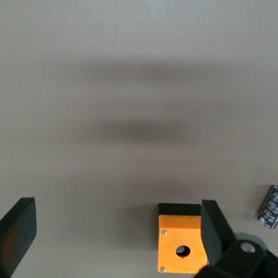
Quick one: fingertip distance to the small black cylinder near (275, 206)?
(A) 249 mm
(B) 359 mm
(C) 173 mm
(B)
